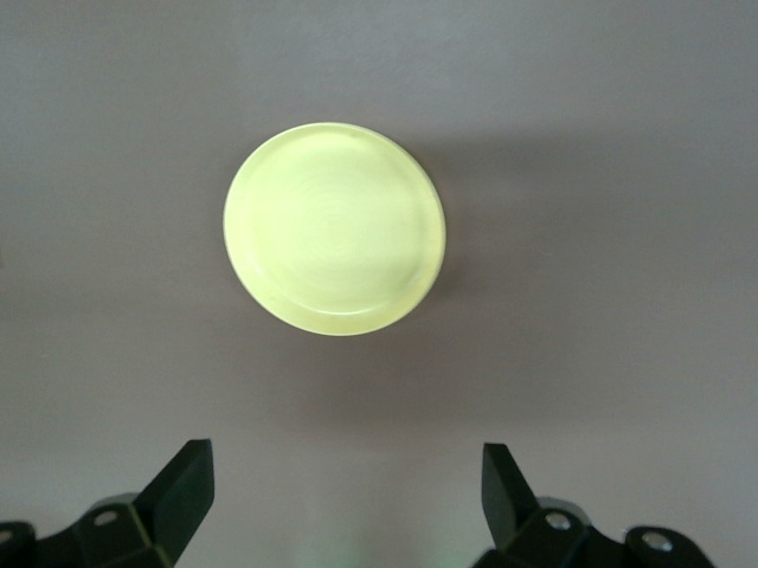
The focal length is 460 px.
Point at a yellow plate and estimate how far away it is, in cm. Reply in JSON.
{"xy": [335, 221], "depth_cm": 40.0}
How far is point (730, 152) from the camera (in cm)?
35.3
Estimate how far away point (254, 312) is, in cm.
44.3
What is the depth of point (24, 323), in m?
0.47
